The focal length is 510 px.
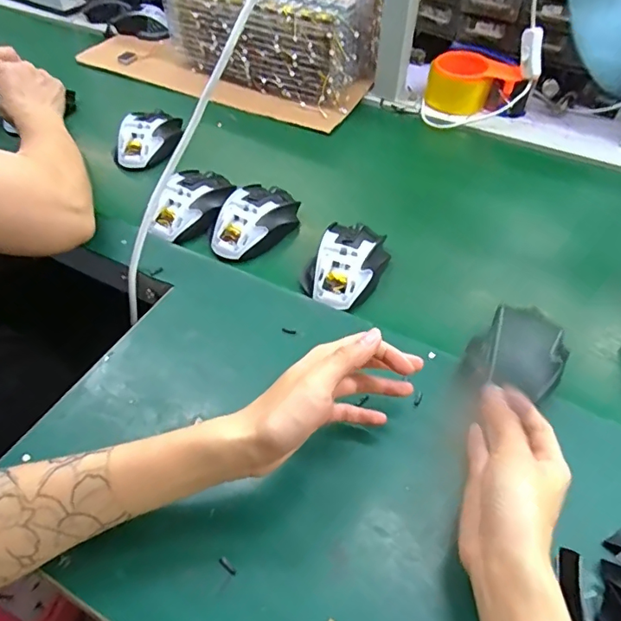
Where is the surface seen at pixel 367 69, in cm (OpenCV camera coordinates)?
(8.8, -37.5, 79.0)

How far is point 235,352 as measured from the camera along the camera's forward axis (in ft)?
1.552

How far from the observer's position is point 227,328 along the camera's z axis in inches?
19.19

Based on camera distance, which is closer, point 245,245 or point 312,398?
point 312,398

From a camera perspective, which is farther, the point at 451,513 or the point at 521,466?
the point at 451,513

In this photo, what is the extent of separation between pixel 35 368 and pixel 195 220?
37.8 centimetres

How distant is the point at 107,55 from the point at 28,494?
0.779 meters

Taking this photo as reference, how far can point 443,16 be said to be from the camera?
77.5cm

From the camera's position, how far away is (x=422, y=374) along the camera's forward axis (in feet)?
1.430

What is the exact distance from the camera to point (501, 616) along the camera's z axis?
0.276 metres

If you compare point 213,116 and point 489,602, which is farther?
point 213,116

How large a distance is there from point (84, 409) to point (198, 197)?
0.260 metres

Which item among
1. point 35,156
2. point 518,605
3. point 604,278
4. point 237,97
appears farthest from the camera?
point 237,97

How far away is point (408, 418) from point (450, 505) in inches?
2.97

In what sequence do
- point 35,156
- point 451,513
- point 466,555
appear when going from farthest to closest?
point 35,156 > point 451,513 > point 466,555

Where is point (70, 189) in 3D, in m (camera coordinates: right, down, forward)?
(-0.229, -0.115, 0.484)

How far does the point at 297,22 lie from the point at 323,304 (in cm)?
42.3

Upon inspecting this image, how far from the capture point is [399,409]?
417mm

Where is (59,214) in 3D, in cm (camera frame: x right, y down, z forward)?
(-23.7, -9.0, 47.8)

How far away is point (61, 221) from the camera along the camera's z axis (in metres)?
0.481

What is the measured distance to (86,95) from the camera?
870 millimetres

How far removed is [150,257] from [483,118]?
501 millimetres

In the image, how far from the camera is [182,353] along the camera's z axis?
0.470 m
